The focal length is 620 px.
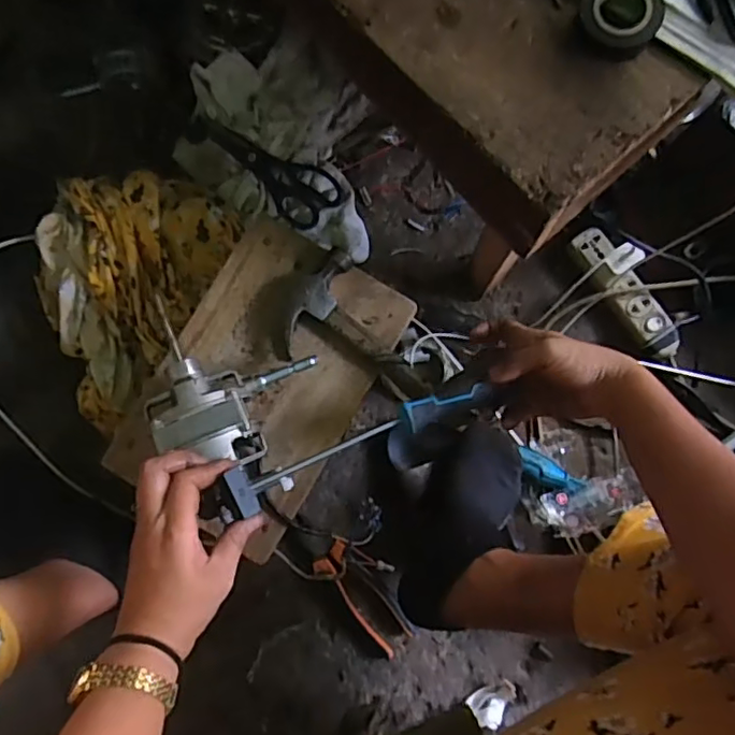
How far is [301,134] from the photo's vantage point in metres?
0.74

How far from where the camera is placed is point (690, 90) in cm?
45.4

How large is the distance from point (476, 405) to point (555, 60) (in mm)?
280

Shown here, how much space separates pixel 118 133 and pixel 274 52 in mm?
229

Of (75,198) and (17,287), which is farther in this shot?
(17,287)

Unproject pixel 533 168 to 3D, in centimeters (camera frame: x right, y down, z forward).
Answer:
(12.0, -14.5, 44.2)

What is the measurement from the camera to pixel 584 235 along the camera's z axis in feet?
2.45

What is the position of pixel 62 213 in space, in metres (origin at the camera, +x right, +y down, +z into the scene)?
(-0.347, -0.176, 0.707)

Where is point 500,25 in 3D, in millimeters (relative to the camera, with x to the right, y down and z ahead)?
(101, -261, 464)

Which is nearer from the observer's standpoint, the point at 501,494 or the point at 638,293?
the point at 501,494

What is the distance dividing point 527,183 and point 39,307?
0.61 metres

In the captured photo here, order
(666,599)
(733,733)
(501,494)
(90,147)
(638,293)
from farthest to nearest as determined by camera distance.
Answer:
(90,147), (638,293), (501,494), (666,599), (733,733)

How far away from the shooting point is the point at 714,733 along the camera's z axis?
14.38 inches

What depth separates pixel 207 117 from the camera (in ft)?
2.52

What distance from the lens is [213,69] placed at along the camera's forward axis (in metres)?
0.74

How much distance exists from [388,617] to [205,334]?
1.216ft

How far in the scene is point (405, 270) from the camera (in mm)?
768

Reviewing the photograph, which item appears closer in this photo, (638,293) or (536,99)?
(536,99)

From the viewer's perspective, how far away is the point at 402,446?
71.3 cm

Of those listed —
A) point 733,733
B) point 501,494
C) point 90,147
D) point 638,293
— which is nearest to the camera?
point 733,733

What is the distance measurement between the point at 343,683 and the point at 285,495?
0.26 m

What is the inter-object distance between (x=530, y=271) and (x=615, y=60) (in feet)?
1.06

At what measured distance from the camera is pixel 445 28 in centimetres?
46.4
